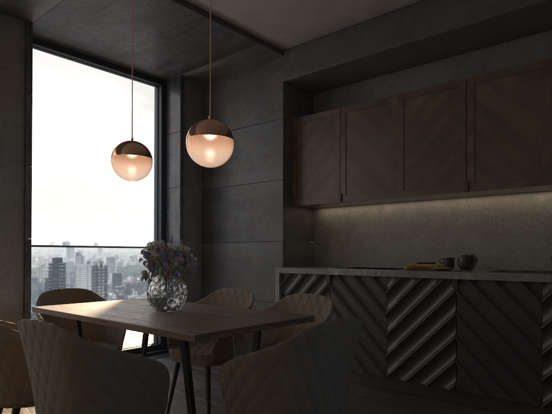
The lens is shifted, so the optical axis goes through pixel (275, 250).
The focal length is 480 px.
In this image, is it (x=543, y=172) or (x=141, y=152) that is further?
(x=543, y=172)

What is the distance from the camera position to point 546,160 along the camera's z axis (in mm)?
3254

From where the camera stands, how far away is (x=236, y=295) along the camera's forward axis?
11.0 ft

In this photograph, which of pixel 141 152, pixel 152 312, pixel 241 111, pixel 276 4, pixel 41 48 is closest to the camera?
pixel 152 312

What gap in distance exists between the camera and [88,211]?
4645mm

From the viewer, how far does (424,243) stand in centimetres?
418

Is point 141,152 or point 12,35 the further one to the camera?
point 12,35

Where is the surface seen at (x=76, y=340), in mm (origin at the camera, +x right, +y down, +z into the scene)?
(-693, 314, 1656)

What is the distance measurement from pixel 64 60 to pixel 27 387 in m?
3.47

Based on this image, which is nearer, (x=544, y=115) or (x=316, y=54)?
(x=544, y=115)

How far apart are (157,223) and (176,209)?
29 cm

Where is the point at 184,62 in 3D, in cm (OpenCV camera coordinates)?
(-92, -189, 478)

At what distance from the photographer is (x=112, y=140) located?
4840mm

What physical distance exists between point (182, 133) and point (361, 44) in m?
2.11

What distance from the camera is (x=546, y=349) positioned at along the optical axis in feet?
9.94

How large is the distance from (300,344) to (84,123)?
3853 millimetres

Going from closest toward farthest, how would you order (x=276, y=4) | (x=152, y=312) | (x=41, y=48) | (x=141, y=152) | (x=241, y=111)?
(x=152, y=312), (x=141, y=152), (x=276, y=4), (x=41, y=48), (x=241, y=111)

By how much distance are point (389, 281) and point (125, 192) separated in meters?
2.86

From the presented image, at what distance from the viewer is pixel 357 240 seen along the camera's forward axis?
4623 millimetres

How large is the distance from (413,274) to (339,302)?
2.39 ft

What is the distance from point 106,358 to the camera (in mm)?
1708

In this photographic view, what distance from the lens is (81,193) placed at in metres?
4.59

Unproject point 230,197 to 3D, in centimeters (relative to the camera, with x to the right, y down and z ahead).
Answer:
(-49, -57, 509)
